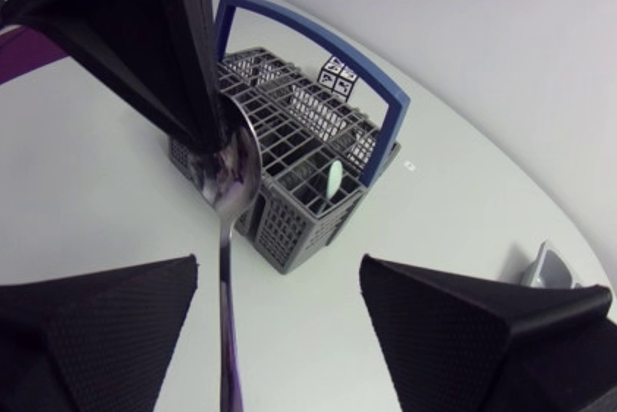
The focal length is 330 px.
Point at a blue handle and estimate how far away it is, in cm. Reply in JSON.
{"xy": [235, 2], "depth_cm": 28.4}
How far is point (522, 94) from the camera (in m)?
0.535
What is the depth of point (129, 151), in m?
0.407
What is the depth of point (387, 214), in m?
0.430
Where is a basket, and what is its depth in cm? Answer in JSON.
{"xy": [314, 131], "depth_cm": 31.8}
